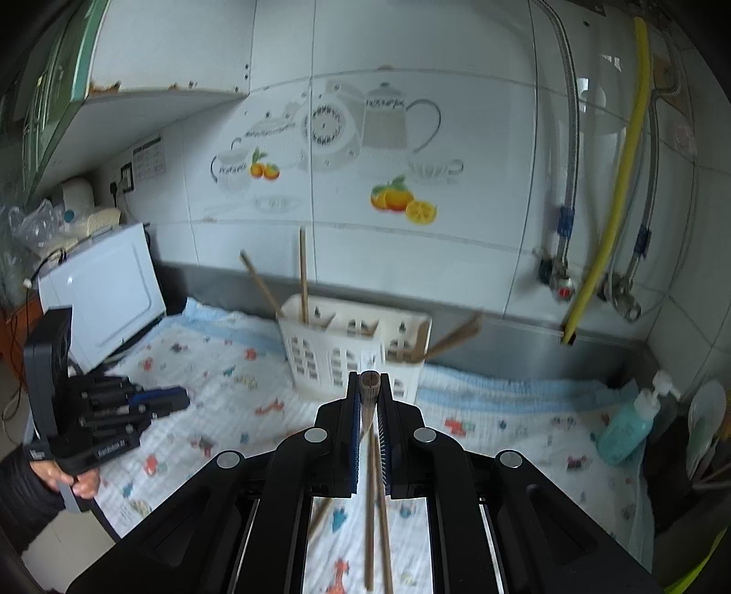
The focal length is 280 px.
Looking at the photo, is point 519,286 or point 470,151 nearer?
point 470,151

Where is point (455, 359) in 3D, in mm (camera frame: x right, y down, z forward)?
(156, 83, 460)

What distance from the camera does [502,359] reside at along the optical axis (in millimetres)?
430

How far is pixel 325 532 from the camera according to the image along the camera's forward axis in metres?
0.24

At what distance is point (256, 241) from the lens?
0.50 meters

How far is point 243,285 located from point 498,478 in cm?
56.8

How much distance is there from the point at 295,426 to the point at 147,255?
0.54 meters

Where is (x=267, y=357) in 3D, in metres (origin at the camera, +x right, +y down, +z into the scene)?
(-0.178, 0.086, 0.493)

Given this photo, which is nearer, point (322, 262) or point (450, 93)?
point (450, 93)

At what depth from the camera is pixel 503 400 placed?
404 mm

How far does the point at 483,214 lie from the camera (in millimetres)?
357

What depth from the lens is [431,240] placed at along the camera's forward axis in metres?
0.40

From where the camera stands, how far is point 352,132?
1.158 ft

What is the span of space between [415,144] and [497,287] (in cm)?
24.6

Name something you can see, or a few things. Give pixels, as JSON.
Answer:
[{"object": "teal soap bottle", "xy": [628, 425]}]

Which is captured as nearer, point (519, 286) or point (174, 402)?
point (174, 402)

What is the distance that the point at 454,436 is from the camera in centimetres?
35.5

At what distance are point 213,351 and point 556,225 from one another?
63.5 centimetres
